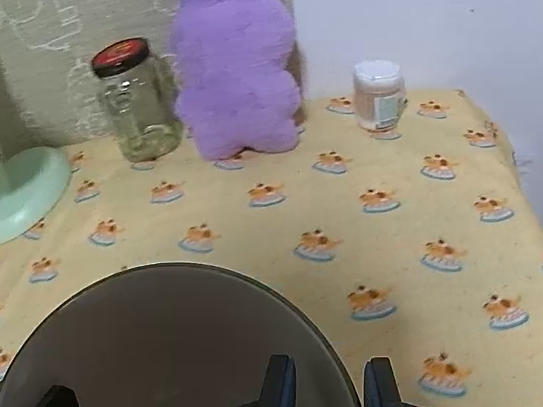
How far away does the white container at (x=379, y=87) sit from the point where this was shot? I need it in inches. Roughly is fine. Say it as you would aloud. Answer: Eighteen inches.
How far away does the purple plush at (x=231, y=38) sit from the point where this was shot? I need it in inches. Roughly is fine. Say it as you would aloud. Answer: Sixteen inches.
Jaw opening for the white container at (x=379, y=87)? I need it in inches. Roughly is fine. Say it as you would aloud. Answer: Two inches.
